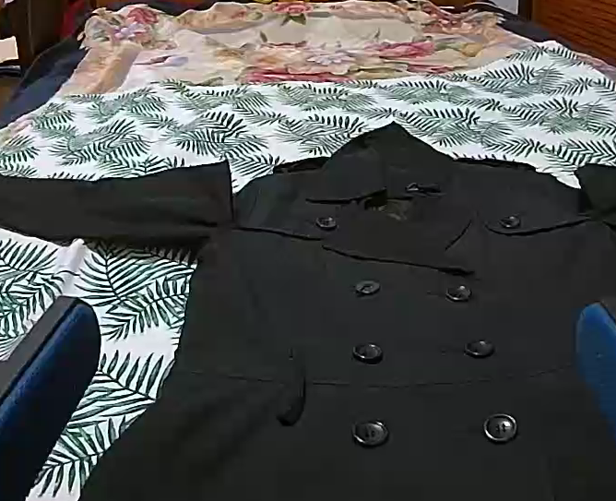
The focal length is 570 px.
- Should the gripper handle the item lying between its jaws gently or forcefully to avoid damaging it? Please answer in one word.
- Gently
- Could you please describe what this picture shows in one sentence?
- A black double-breasted coat is laid out on a white cloth with green leaf prints, with a floral-patterned fabric behind it and a blue gripper jaw at each side of the view.
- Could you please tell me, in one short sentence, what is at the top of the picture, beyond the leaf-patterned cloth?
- It is a cream-coloured fabric with a pink and red floral pattern.
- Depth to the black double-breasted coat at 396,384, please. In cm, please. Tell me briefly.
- About 42.3 cm.
